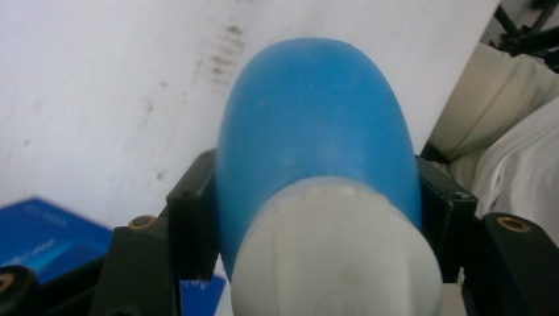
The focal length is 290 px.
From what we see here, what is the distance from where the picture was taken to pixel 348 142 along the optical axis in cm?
7.8

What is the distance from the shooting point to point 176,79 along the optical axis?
1.009ft

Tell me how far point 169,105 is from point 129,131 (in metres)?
0.054

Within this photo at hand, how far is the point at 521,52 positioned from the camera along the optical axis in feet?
2.400

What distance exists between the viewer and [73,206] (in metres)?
0.333

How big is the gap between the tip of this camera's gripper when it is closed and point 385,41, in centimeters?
24.8

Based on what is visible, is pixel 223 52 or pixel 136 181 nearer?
pixel 223 52

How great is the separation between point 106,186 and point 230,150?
0.307 meters

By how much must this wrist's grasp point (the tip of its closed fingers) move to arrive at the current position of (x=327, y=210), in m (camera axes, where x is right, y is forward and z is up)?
(0.001, -0.053, -0.004)

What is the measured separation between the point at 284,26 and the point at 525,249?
285mm

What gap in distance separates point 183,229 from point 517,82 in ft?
1.651

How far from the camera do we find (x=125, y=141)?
319 mm

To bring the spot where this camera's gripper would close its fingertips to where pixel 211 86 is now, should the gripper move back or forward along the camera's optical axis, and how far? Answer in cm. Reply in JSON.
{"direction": "forward", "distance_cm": 19.4}

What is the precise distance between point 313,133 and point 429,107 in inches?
11.06

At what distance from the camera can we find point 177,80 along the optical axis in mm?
308

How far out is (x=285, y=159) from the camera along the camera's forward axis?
7.7cm

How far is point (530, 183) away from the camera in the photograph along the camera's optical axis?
1.126 ft

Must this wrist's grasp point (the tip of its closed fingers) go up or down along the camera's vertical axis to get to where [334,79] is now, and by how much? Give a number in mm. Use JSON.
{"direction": "up", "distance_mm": 31}

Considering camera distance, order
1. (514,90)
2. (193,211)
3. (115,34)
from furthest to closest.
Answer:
1. (514,90)
2. (115,34)
3. (193,211)

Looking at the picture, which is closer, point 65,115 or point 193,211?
point 193,211

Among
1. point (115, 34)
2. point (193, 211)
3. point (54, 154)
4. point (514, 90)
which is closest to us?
point (193, 211)

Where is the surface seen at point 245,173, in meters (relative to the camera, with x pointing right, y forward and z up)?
(-0.010, 0.081, -0.004)

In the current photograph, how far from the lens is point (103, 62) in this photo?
30.6cm

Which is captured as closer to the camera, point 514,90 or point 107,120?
point 107,120

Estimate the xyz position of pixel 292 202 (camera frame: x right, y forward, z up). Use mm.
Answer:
(3, 63, -10)

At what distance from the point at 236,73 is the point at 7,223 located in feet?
0.883

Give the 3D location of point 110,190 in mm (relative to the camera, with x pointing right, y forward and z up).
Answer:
(-196, 329, -37)
